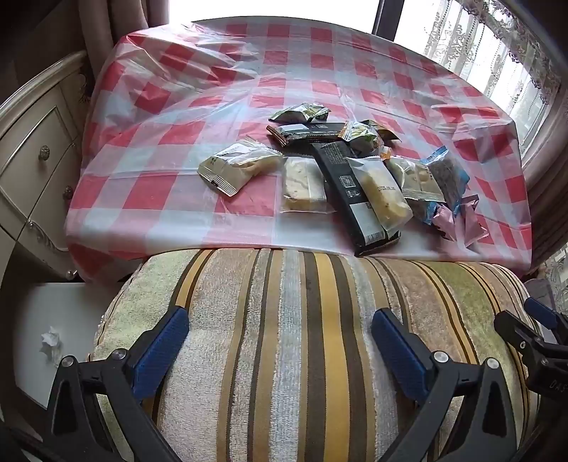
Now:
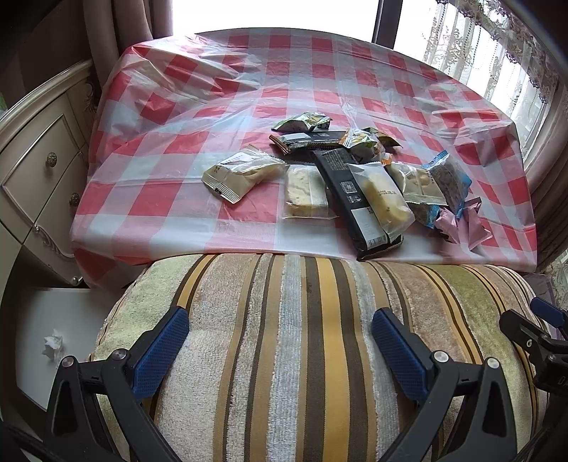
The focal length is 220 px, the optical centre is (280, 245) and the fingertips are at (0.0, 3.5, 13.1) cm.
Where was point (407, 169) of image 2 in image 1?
[406, 164]
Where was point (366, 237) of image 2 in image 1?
[365, 232]
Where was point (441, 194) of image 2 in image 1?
[439, 190]
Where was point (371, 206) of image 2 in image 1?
[370, 201]
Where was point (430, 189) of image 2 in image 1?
[429, 186]
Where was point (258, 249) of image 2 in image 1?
[256, 244]
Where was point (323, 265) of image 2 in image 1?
[322, 261]
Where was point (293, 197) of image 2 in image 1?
[291, 190]
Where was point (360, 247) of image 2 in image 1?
[358, 242]
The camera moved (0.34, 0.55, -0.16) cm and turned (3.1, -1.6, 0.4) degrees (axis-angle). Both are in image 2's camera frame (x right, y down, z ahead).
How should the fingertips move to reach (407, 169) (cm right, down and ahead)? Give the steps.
Same point in image 1: (406, 164)
Lens distortion: too large to triangulate
Depth by eye ≈ 20.6 cm
Right of the camera ≈ 14.3 cm
Down from the camera ≈ -8.6 cm
From the fingertips = (right, down, depth) − fingertips = (14.3, -8.6, 20.6) − (0.0, 3.5, 13.1) = (14.3, -12.1, 7.5) cm
Would closing now pinch that exact spot? no
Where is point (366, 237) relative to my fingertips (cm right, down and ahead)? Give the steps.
Same point in image 1: (365, 232)
Lens distortion: small
Corrected for the turn = (365, 232) rotated by (-3.1, 1.6, -0.4) degrees = (372, 243)
Shift in x = 372 − 366 = 6 px, too small to triangulate
Depth by eye ≈ 17.7 cm
Right of the camera ≈ 7.4 cm
Down from the camera ≈ -0.7 cm
From the fingertips = (right, down, depth) − fingertips = (7.4, -0.7, 17.7) − (0.0, 3.5, 13.1) = (7.4, -4.2, 4.6) cm
Would closing now pinch that exact spot? no
